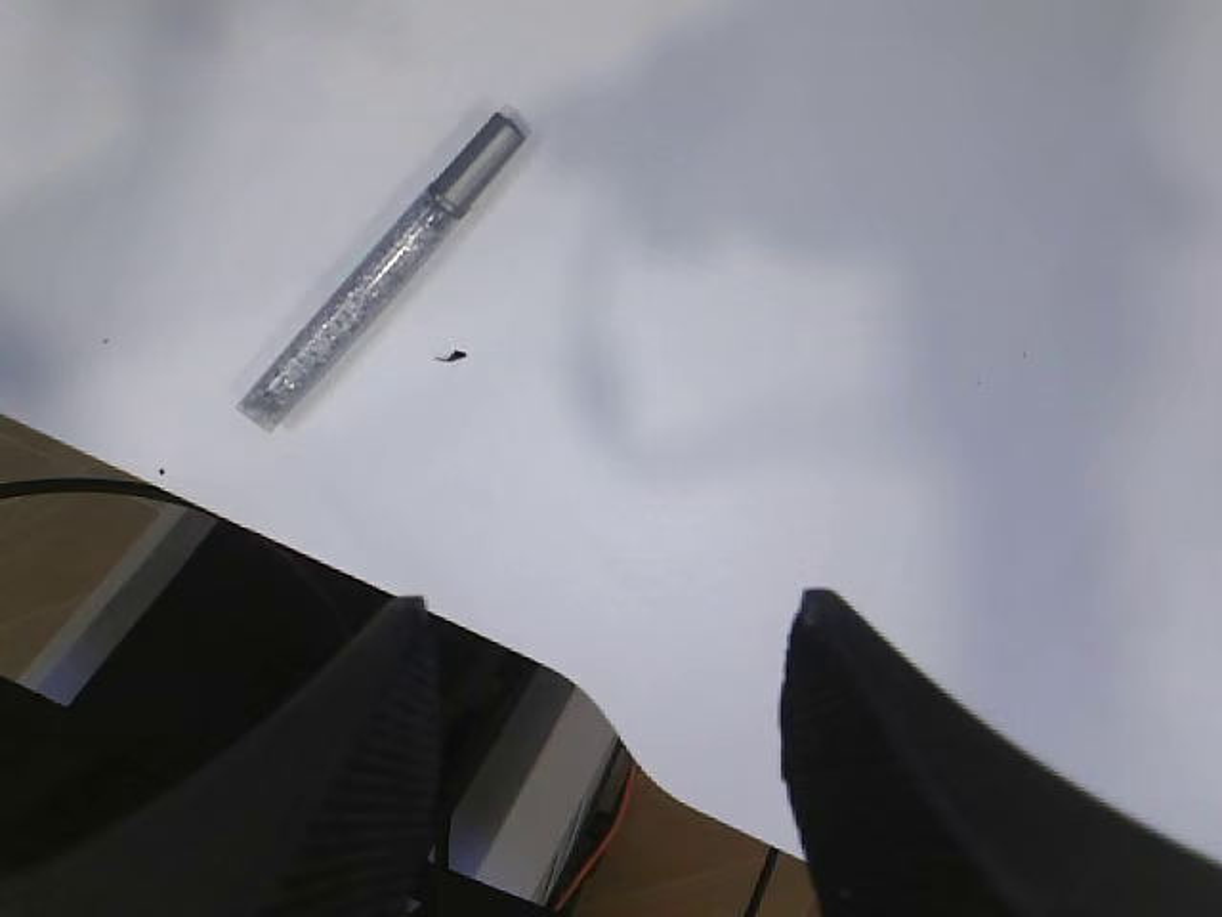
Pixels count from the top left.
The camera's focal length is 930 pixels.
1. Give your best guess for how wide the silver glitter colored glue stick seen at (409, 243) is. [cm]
1.5 centimeters
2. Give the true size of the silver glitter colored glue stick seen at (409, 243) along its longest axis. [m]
0.130 meters
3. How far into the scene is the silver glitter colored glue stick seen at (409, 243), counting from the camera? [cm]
29.4 centimeters
